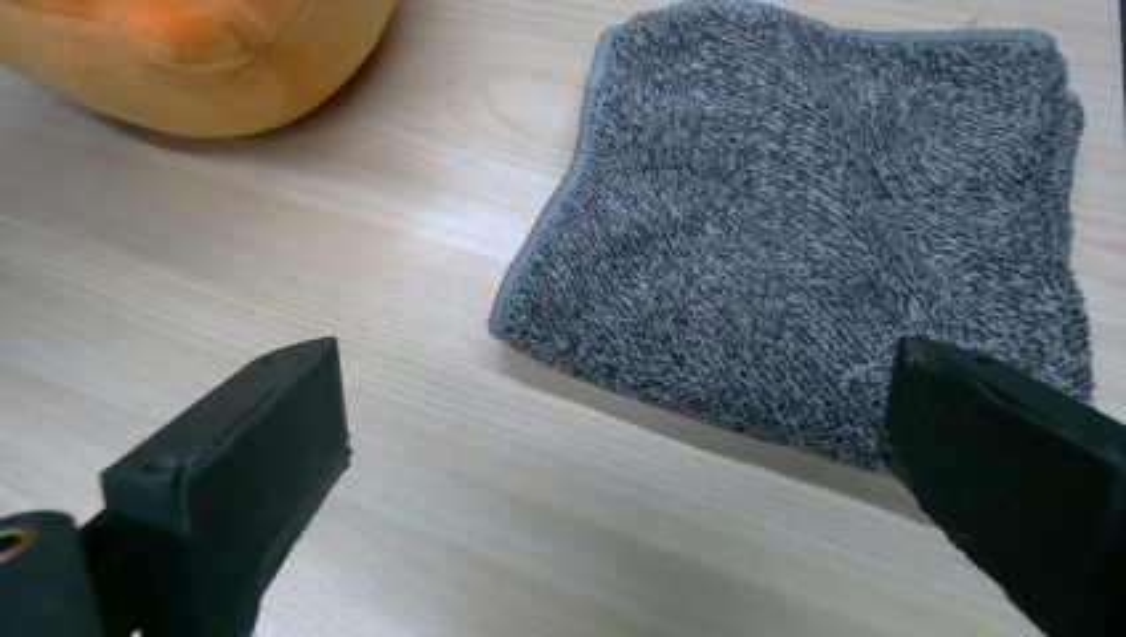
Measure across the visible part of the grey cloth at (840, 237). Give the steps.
True span ≈ 13.4 cm
Endpoints: (547, 205), (1067, 262)
Span in the image = √((1067 - 547)² + (262 - 205)²) = 523 px
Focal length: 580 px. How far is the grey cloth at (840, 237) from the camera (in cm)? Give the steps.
Distance from the camera = focal length · true span / span in the image = 580 · 13.4 / 523 = 14.9 cm
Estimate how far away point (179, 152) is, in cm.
20.8
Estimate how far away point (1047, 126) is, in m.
0.157
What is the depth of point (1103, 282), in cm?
16.5
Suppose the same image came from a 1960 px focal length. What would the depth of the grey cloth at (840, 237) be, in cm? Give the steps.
Distance from the camera = focal length · true span / span in the image = 1960 · 13.4 / 523 = 50.2 cm
